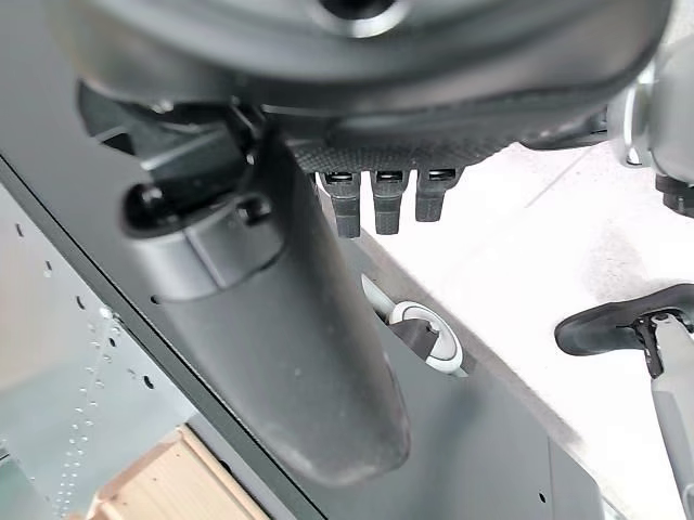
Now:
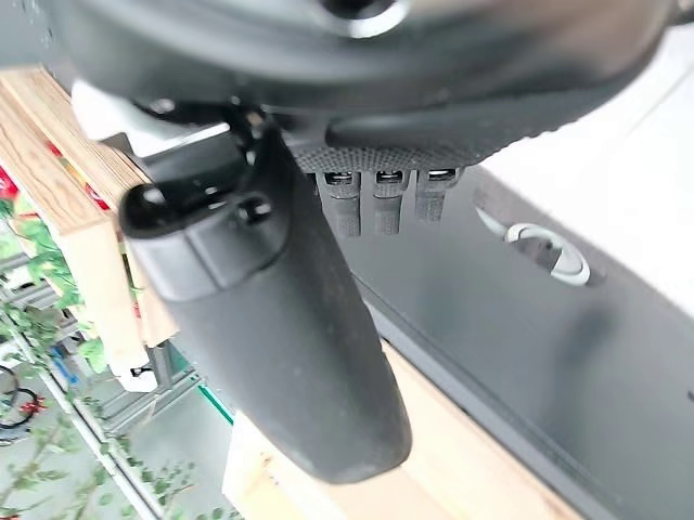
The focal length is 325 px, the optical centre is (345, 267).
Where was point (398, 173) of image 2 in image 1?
on the gripper
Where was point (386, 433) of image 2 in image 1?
on the gripper
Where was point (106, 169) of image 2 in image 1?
out of view
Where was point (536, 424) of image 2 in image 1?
out of view
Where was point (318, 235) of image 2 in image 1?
on the gripper
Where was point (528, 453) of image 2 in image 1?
out of view
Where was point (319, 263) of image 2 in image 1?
on the gripper
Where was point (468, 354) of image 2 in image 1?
hidden
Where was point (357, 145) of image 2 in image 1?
on the gripper
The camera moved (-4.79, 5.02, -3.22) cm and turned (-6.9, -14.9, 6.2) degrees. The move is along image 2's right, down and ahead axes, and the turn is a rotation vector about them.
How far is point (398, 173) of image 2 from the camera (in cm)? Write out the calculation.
Match in image 1: it moves with the camera, so can't triangulate
Depth by eye ~ 19.8 cm
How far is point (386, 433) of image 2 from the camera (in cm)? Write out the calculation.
Match in image 1: it moves with the camera, so can't triangulate
Depth by eye ~ 9.4 cm
